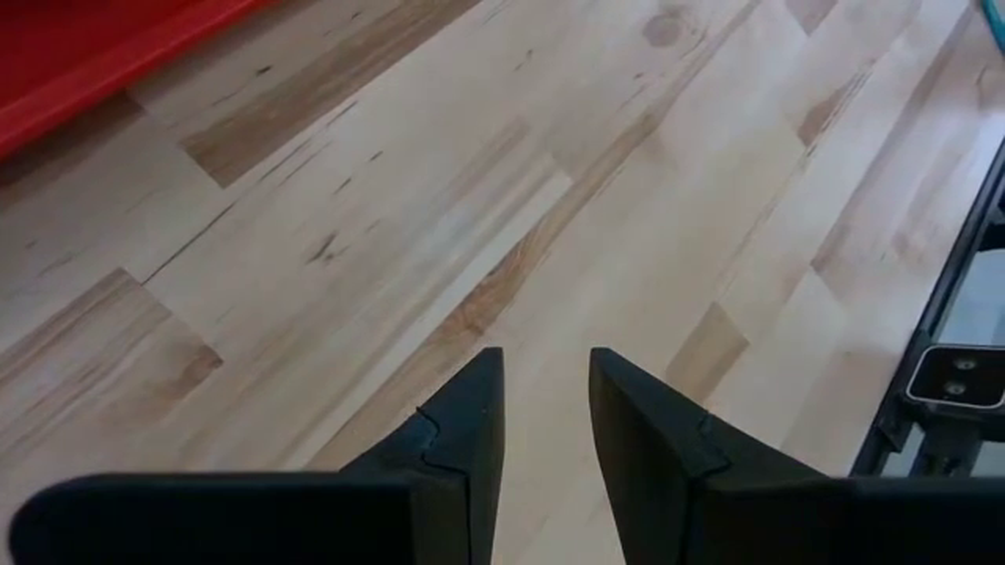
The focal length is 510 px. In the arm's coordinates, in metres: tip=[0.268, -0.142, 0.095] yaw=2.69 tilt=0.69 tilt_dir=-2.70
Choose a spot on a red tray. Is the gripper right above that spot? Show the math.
Red tray: at (82, 46)
Where the gripper would land: (416, 376)
Gap right in the image ~ -0.115 m
Gap up in the image ~ 0.105 m
Image right, in the arm's axes = (cos(yaw), sin(yaw)) = (cos(2.69), sin(2.69)) = (-0.900, 0.436)
Image up, in the arm's axes = (-sin(yaw), cos(yaw)) = (-0.436, -0.900)
Move = gap right * image right + gap up * image up = -0.115 * (-0.900, 0.436) + 0.105 * (-0.436, -0.900) = (0.058, -0.145) m
New position = tip + move = (0.268, -0.142) + (0.058, -0.145) = (0.326, -0.287) m
Distance to move = sqrt(0.058**2 + (-0.145)**2) = 0.156 m
Lined up (within 0.02 m)? 0.156 >= 0.02, so no
